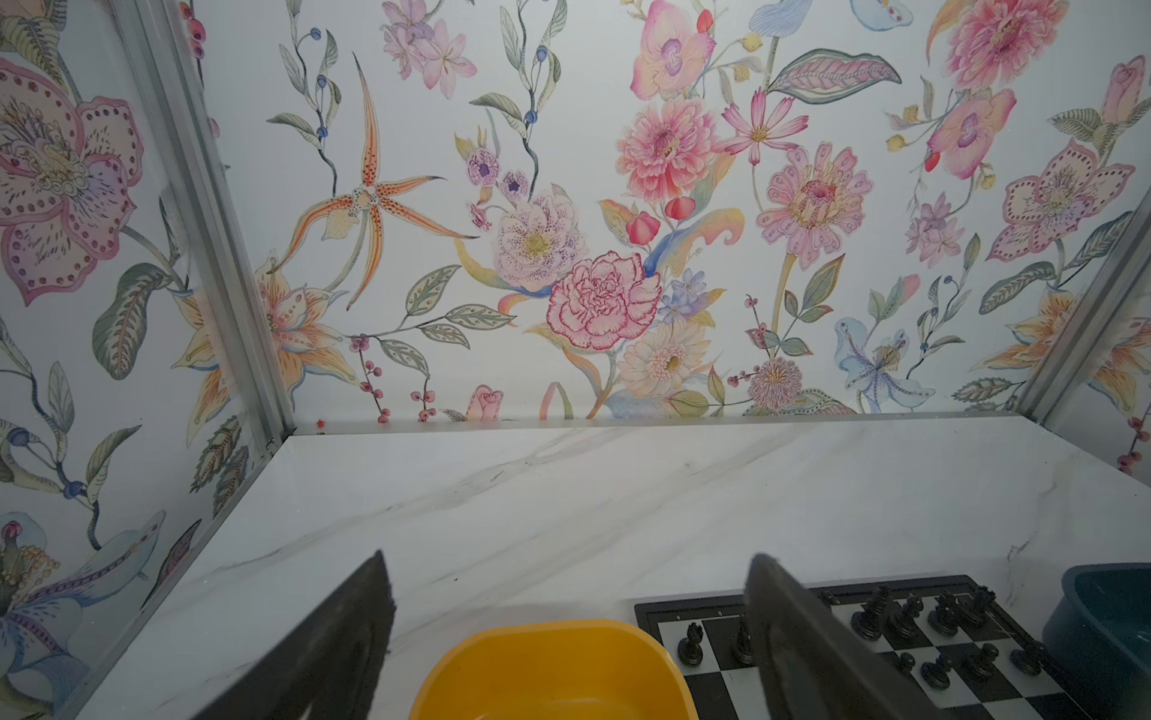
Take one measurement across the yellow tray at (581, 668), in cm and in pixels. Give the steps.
Physical size ~ 14.9 cm
Opposite edges: (433, 669), (677, 669)
Size in pixels = 677 - 433 = 244 px
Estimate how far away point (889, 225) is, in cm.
55.9
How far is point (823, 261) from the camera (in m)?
0.571
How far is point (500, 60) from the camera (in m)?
0.429
